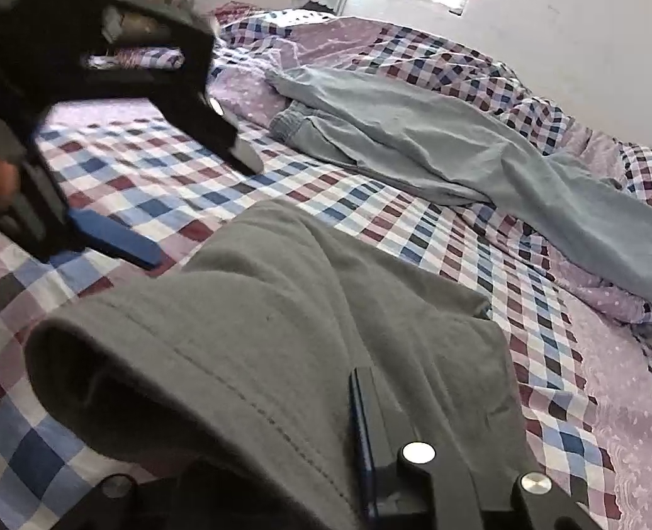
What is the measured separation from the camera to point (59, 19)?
0.306 feet

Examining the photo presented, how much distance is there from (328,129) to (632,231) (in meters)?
0.64

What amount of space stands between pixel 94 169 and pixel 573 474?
1.581ft

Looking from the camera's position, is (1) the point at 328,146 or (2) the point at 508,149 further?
(2) the point at 508,149

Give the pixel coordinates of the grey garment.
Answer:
[269, 296]

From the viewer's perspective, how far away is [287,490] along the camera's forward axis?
0.202 ft

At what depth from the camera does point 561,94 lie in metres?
1.08

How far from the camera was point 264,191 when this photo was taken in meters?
0.44

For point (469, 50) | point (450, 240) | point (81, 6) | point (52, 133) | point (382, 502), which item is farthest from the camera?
point (469, 50)

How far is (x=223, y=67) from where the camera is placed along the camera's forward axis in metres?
0.73

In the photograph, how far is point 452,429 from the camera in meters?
0.19

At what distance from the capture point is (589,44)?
0.97 m

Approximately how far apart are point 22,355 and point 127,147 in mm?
325

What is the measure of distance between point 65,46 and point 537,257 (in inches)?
28.53

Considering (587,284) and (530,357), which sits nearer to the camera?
(530,357)

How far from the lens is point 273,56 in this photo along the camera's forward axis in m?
0.84

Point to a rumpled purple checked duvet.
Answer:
(552, 120)

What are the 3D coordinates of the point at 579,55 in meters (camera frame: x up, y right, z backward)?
(0.749, 0.887, -0.998)

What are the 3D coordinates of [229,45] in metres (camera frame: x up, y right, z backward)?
(0.607, -0.264, -0.923)
